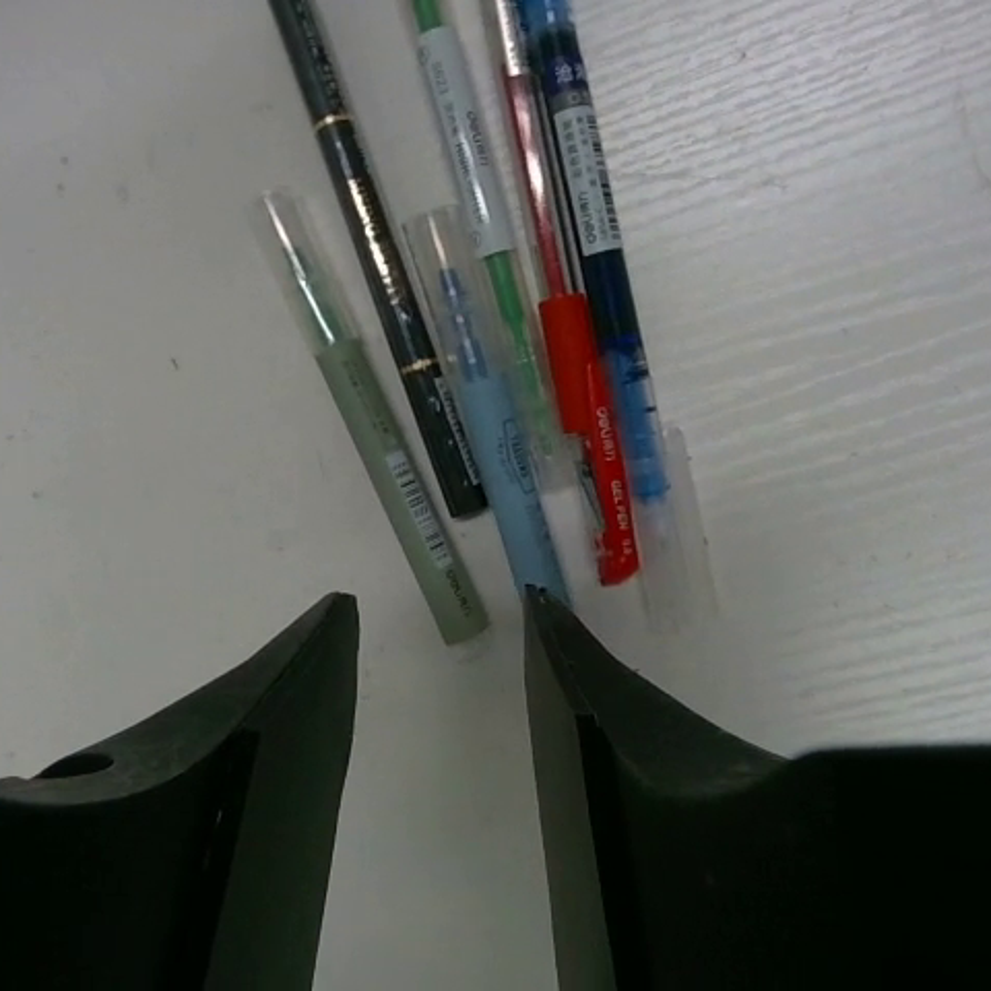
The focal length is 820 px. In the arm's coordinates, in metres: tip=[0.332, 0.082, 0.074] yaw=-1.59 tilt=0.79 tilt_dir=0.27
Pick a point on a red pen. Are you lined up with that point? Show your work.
Red pen: at (581, 387)
Going straight down, the gripper lands at: (501, 558)
Gap right in the image ≈ 0.020 m
Gap up in the image ≈ 0.039 m
Image right, in the arm's axes = (cos(yaw), sin(yaw)) = (cos(-1.59), sin(-1.59)) = (-0.019, -1.000)
Image up, in the arm's axes = (-sin(yaw), cos(yaw)) = (1.000, -0.019)
Move = gap right · image right + gap up · image up = 0.020 · (-0.019, -1.000) + 0.039 · (1.000, -0.019) = (0.039, -0.021) m
New position = tip + move = (0.332, 0.082) + (0.039, -0.021) = (0.371, 0.061) m
Distance to move = √(0.039² + (-0.021)²) = 0.044 m
Lined up (within 0.02 m)? 0.044 ≥ 0.02, so no
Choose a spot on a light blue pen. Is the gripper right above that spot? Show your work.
Light blue pen: at (467, 325)
Going straight down, the gripper lands at: (501, 558)
Gap right in the image ≈ -0.006 m
Gap up in the image ≈ 0.054 m
Image right, in the arm's axes = (cos(yaw), sin(yaw)) = (cos(-1.59), sin(-1.59)) = (-0.019, -1.000)
Image up, in the arm's axes = (-sin(yaw), cos(yaw)) = (1.000, -0.019)
Move = gap right · image right + gap up · image up = -0.006 · (-0.019, -1.000) + 0.054 · (1.000, -0.019) = (0.054, 0.005) m
New position = tip + move = (0.332, 0.082) + (0.054, 0.005) = (0.386, 0.087) m
Distance to move = √(0.054² + 0.005²) = 0.054 m
Lined up (within 0.02 m)? 0.054 ≥ 0.02, so no
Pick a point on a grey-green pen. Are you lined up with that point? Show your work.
Grey-green pen: at (321, 308)
Going straight down, the gripper lands at: (501, 558)
Gap right in the image ≈ -0.044 m
Gap up in the image ≈ 0.059 m
Image right, in the arm's axes = (cos(yaw), sin(yaw)) = (cos(-1.59), sin(-1.59)) = (-0.019, -1.000)
Image up, in the arm's axes = (-sin(yaw), cos(yaw)) = (1.000, -0.019)
Move = gap right · image right + gap up · image up = -0.044 · (-0.019, -1.000) + 0.059 · (1.000, -0.019) = (0.060, 0.043) m
New position = tip + move = (0.332, 0.082) + (0.060, 0.043) = (0.392, 0.125) m
Distance to move = √(0.060² + 0.043²) = 0.074 m
Lined up (within 0.02 m)? 0.074 ≥ 0.02, so no
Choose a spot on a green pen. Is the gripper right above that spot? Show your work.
Green pen: at (444, 62)
Going straight down, the gripper lands at: (501, 558)
Gap right in the image ≈ -0.009 m
Gap up in the image ≈ 0.109 m
Image right, in the arm's axes = (cos(yaw), sin(yaw)) = (cos(-1.59), sin(-1.59)) = (-0.019, -1.000)
Image up, in the arm's axes = (-sin(yaw), cos(yaw)) = (1.000, -0.019)
Move = gap right · image right + gap up · image up = -0.009 · (-0.019, -1.000) + 0.109 · (1.000, -0.019) = (0.109, 0.007) m
New position = tip + move = (0.332, 0.082) + (0.109, 0.007) = (0.441, 0.089) m
Distance to move = √(0.109² + 0.007²) = 0.109 m
Lined up (within 0.02 m)? 0.109 ≥ 0.02, so no
